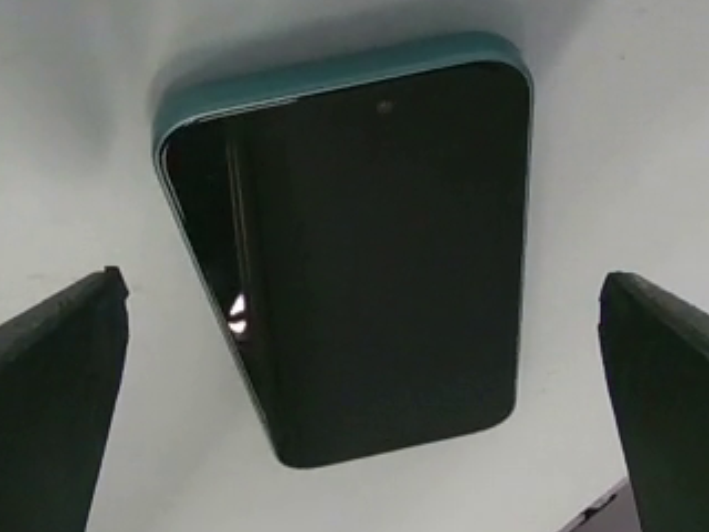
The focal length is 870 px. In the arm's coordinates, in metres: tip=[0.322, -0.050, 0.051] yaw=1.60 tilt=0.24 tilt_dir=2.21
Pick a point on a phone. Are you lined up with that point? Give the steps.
Phone: at (346, 191)
Going straight down, the gripper lands at: (336, 180)
Gap right in the picture ≈ 0.003 m
Gap up in the picture ≈ -0.003 m
Picture right, in the arm's axes = (cos(yaw), sin(yaw)) = (cos(1.60), sin(1.60)) = (-0.029, 1.000)
Picture up, in the arm's axes = (-sin(yaw), cos(yaw)) = (-1.000, -0.029)
Move = gap right × picture right + gap up × picture up = 0.003 × (-0.029, 1.000) + (-0.003) × (-1.000, -0.029) = (0.003, 0.003) m
Target = tip + move = (0.322, -0.050) + (0.003, 0.003) = (0.325, -0.047) m
Length of the move = √(0.003² + 0.003²) = 0.004 m
Lined up (within 0.02 m)? 0.004 < 0.02, so yes
